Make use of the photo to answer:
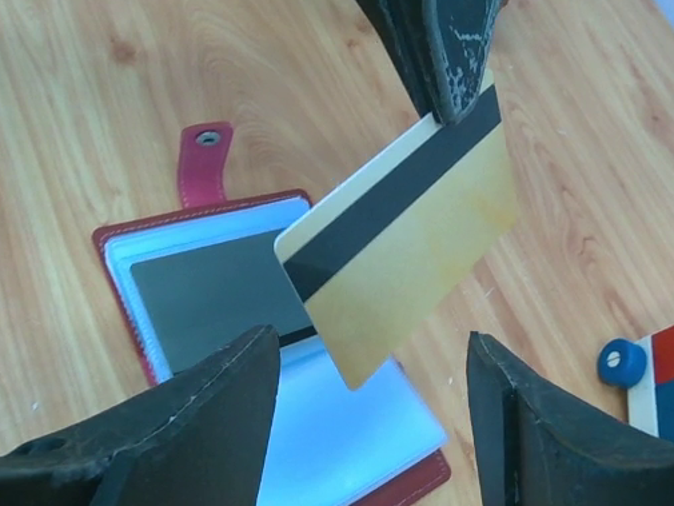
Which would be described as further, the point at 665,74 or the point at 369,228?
the point at 665,74

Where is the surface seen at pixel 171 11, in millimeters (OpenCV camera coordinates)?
(-89, -132, 326)

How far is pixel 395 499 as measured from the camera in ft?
0.779

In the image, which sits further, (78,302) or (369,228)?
(78,302)

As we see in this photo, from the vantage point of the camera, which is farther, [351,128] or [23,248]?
[351,128]

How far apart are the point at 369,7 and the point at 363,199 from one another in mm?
47

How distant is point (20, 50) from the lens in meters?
0.279

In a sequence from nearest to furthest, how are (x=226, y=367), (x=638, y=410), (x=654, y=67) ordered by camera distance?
(x=226, y=367)
(x=638, y=410)
(x=654, y=67)

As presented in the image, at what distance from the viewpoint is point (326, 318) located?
5.38 inches

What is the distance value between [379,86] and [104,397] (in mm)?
243

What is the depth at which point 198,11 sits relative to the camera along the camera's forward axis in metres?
0.333

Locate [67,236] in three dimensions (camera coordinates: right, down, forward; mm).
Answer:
(-109, -6, 244)

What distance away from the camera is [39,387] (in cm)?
21.4

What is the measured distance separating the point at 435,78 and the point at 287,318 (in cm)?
14.2

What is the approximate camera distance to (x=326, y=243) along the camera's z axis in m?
0.132

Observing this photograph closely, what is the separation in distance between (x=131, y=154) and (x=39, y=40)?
0.071 metres

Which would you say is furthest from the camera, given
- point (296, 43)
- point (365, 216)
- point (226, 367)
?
point (296, 43)

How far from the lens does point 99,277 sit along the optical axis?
0.241 m

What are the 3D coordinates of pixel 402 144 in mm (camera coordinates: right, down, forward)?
(17, -27, 142)

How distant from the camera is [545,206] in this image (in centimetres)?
37.4

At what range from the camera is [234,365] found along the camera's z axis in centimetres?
11.5

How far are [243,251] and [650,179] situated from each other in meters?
0.353
